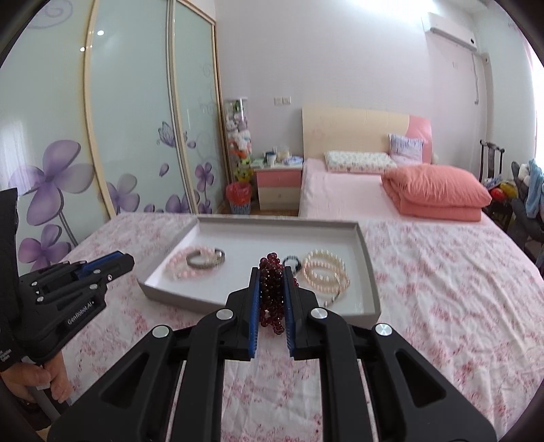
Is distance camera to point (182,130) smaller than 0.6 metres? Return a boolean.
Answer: false
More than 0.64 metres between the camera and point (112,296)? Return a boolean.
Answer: false
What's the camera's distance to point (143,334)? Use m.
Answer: 0.210
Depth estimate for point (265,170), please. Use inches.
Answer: 77.7
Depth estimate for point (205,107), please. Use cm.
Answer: 175.7
